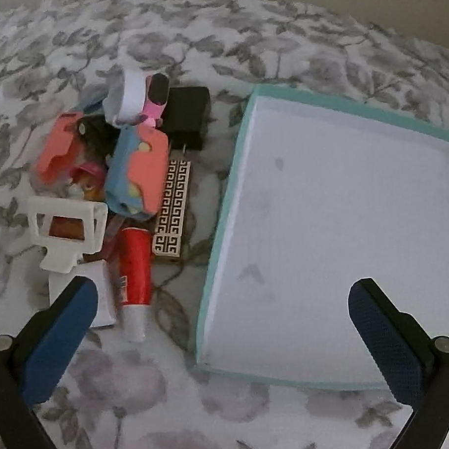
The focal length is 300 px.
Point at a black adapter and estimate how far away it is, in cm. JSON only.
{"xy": [187, 116], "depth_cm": 24.5}
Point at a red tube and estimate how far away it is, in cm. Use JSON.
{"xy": [136, 266], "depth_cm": 18.5}
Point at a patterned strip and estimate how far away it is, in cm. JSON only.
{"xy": [172, 209], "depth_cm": 21.4}
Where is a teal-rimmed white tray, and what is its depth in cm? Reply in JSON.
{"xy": [232, 188], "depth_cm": 21.0}
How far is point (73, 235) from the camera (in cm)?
18.7
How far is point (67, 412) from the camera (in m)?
0.146
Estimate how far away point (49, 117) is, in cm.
28.5
